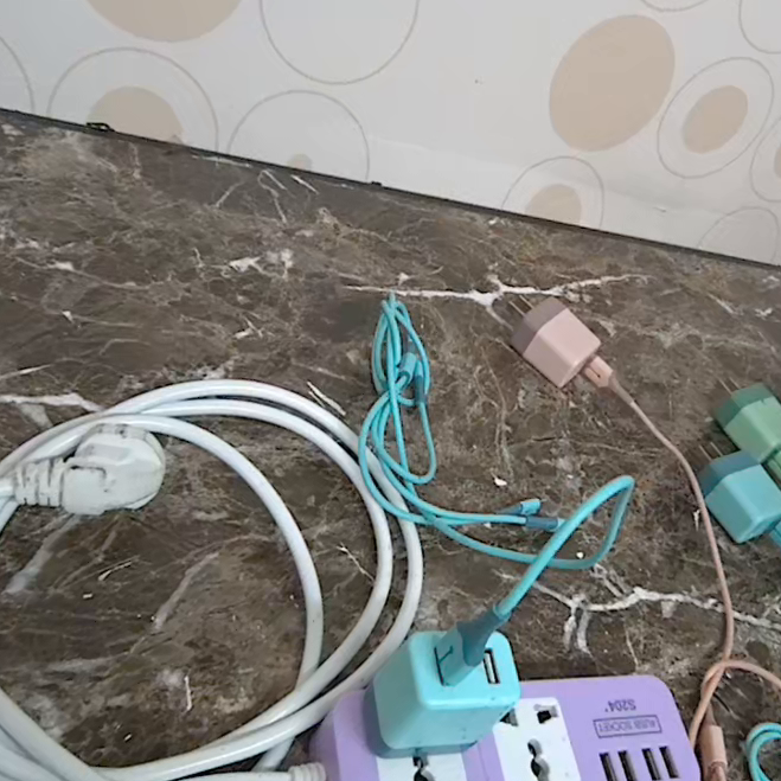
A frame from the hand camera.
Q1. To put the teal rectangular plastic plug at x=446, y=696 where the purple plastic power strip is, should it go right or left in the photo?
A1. right

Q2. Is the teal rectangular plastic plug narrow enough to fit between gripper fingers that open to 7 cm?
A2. Yes.

